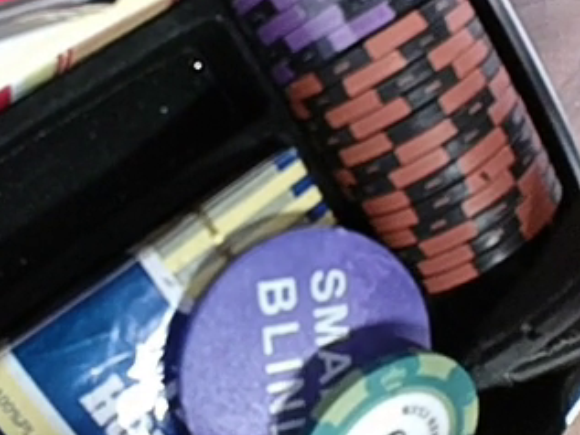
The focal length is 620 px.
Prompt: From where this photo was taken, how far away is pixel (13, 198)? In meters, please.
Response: 0.101

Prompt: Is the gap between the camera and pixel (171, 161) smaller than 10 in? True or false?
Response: true

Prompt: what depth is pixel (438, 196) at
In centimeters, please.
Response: 10.0

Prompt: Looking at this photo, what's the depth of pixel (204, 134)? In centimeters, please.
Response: 11.7

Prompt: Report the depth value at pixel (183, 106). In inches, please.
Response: 4.5

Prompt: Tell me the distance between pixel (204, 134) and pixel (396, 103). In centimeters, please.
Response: 4.0

